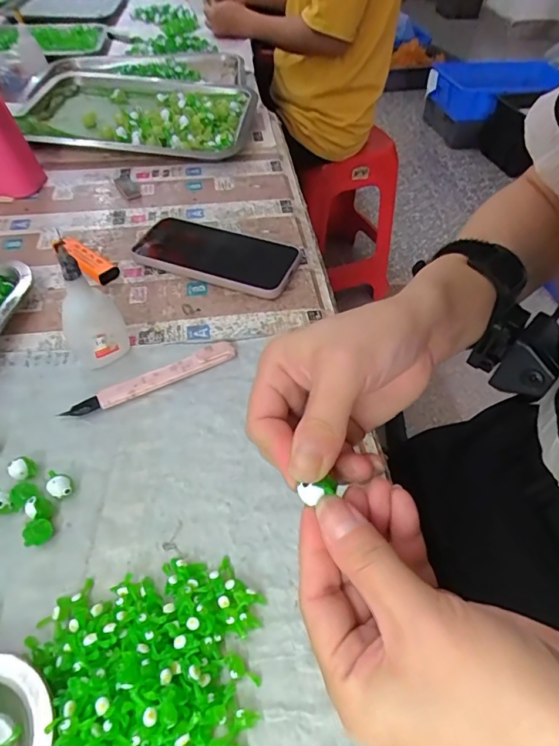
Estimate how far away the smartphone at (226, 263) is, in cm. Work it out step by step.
Edges: (141, 237), (291, 276)
Actual span across the line of sight ~ 15.8 cm
Apparent span = sqrt((291 - 141)**2 + (276 - 237)**2) = 155 px
Focal length ~ 460 px
Distance = focal length * actual span / apparent span = 460 * 15.8 / 155 = 46.9 cm
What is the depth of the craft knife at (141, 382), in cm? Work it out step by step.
Edges: (63, 416), (234, 345)
Actual span across the line of sight ~ 14.7 cm
Apparent span = sqrt((234 - 63)**2 + (416 - 345)**2) = 185 px
Distance = focal length * actual span / apparent span = 460 * 14.7 / 185 = 36.6 cm
